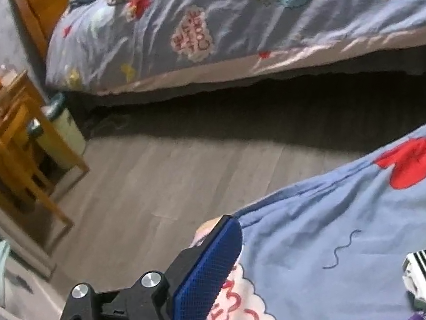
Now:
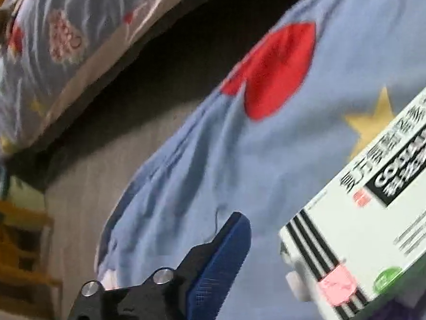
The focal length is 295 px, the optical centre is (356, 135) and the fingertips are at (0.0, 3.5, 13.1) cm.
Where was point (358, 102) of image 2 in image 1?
out of view
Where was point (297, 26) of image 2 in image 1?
out of view
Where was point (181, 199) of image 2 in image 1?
[328, 217]
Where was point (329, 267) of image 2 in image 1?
out of view
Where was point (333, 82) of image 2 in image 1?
out of view
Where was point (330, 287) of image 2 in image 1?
out of view
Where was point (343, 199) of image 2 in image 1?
out of view
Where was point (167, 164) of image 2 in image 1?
[321, 192]
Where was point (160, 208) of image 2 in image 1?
[308, 217]
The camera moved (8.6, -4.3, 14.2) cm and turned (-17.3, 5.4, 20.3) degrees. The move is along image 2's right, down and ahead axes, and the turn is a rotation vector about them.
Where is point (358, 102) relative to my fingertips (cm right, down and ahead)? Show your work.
Match in image 1: out of view, so can't triangulate
Estimated depth ≈ 19.3 cm
Right of the camera = (x - centre x) * depth / focal length = (358 - 356) * 19.3 / 295 = 0.1 cm
Down from the camera = (y - centre y) * depth / focal length = (102 - 135) * 19.3 / 295 = -2.2 cm
From the fingertips = (right, down, depth) - fingertips = (0.1, -2.2, 19.3) - (0.0, 3.5, 13.1) = (0.1, -5.7, 6.2) cm
Between the fingers? no
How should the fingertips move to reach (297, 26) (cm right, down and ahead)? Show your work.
Match in image 1: out of view, so can't triangulate
Estimated depth ≈ 22.8 cm
Right of the camera ≈ -4.9 cm
Down from the camera ≈ -9.0 cm
From the fingertips = (right, down, depth) - fingertips = (-4.9, -9.0, 22.8) - (0.0, 3.5, 13.1) = (-4.9, -12.5, 9.7) cm
Between the fingers? no
